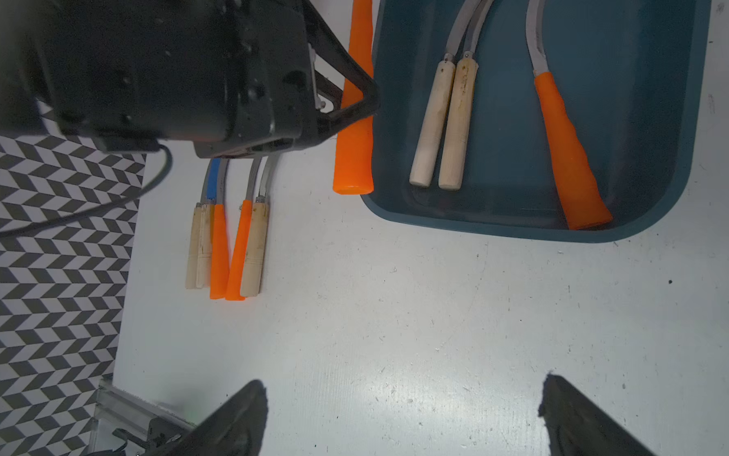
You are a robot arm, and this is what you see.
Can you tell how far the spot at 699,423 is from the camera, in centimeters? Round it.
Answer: 19 cm
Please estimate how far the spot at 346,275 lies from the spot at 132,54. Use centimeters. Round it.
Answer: 27 cm
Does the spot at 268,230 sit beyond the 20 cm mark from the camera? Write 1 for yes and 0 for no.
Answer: 1
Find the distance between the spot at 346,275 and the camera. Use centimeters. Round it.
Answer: 34 cm
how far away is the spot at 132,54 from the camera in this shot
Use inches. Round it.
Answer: 4 in
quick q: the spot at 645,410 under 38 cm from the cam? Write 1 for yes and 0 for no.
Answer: 1
